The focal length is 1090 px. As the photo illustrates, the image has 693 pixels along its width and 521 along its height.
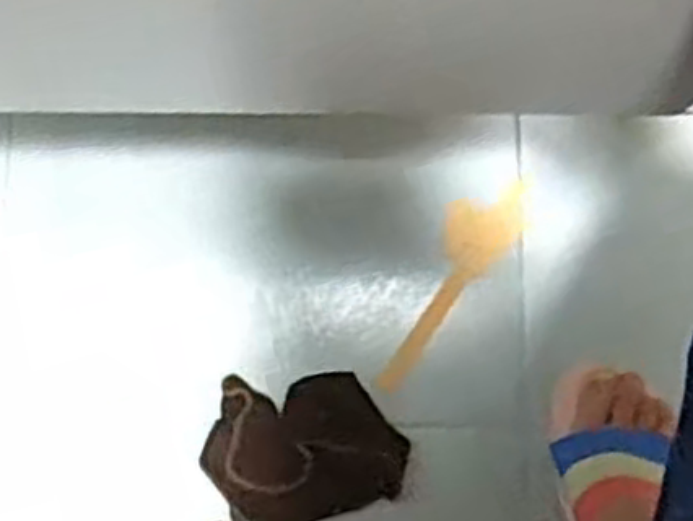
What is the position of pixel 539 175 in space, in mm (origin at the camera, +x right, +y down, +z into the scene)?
(151, -67, 850)

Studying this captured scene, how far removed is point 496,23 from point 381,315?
0.900 feet

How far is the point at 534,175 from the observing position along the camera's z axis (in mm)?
850

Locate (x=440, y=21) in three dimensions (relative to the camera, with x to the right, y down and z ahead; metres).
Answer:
(0.060, -0.153, 0.691)

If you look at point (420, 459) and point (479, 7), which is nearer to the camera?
point (479, 7)

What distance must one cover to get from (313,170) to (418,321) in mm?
144

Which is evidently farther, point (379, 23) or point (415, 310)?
point (415, 310)

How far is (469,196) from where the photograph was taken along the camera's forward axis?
0.854 metres

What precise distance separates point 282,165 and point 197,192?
73 millimetres

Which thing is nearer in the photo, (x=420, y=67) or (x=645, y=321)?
(x=420, y=67)

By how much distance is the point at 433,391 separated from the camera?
845 mm

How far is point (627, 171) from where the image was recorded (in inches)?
33.36

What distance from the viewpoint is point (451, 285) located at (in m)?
0.857

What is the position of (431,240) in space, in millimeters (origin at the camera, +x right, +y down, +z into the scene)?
(67, -16, 859)

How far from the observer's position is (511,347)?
840 millimetres

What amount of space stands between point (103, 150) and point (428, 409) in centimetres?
32.5

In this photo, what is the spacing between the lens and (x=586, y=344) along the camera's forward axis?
828 mm

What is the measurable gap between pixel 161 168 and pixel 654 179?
388 mm

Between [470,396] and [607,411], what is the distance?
0.102 meters

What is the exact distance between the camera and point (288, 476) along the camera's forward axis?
80.1 centimetres

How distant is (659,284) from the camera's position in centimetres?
83.7
